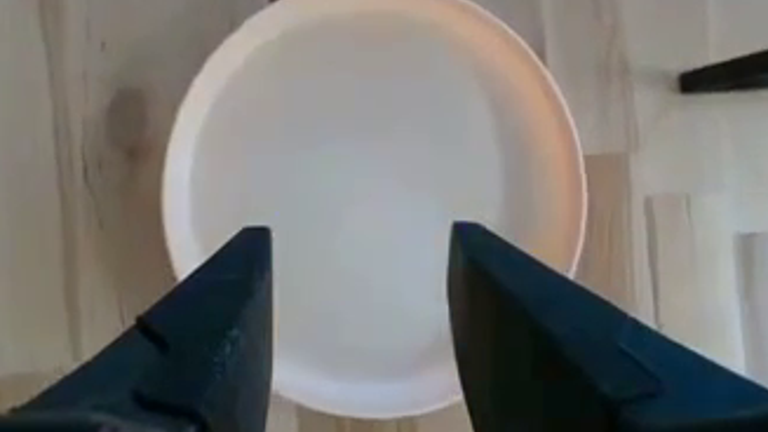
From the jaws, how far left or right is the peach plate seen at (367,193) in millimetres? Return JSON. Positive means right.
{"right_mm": 22}
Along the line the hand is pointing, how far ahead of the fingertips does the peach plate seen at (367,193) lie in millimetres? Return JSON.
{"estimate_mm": 215}
